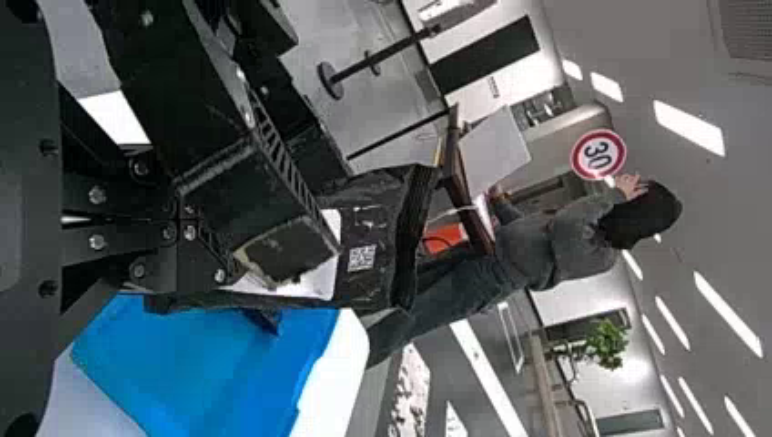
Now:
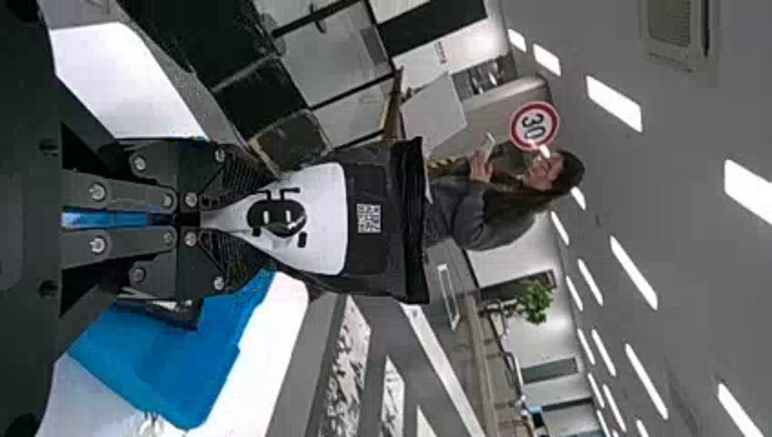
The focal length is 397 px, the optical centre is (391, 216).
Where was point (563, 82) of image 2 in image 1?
[626, 109]
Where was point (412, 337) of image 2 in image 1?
[473, 380]
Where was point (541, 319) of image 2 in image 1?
[617, 364]
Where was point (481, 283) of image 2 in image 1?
[545, 321]
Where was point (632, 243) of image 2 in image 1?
[720, 279]
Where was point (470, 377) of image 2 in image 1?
[538, 425]
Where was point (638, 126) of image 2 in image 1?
[719, 150]
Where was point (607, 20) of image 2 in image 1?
[673, 42]
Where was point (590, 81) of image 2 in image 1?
[658, 105]
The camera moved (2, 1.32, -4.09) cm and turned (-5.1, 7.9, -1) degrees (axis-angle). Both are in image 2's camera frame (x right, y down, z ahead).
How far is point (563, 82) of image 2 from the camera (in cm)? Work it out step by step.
Match in image 1: (626, 109)
Lens distortion: small
With the camera's turn undone = (626, 109) rotated by (5.1, -7.9, 1) degrees = (564, 82)
Parallax in x = 564 - 563 = 1 px, too small to triangulate
Depth by eye: about 531.4 cm
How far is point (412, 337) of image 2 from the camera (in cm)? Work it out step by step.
Match in image 1: (473, 380)
Lens distortion: small
With the camera's turn undone = (473, 380) rotated by (5.1, -7.9, 1) degrees = (413, 338)
Parallax in x = 413 - 412 = 1 px, too small to triangulate
Depth by eye: about 410.0 cm
